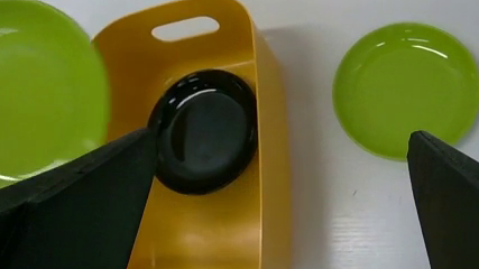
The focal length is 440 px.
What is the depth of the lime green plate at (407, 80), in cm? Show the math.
Physical span ≈ 15.3 cm
Edges: (335, 112), (476, 65)
Span in pixels = sqrt((476 - 335)^2 + (112 - 65)^2) = 149 px
Depth = focal length * physical span / span in pixels = 440 * 15.3 / 149 = 45.2 cm
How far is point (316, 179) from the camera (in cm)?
47.2
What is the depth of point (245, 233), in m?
0.47
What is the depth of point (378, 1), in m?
0.52
